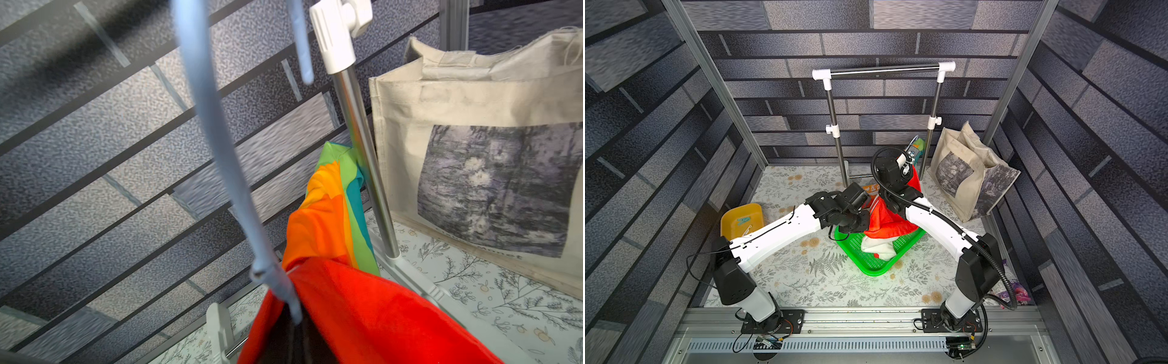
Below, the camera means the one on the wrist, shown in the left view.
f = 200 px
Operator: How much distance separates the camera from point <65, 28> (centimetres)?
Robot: 26.2
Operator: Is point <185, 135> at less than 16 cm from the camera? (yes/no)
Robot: no
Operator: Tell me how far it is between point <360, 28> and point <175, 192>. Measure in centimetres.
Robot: 38.8
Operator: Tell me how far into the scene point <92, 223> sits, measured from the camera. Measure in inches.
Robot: 14.4
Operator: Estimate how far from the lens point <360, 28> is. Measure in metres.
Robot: 0.176
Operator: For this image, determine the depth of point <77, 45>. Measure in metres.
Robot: 0.271
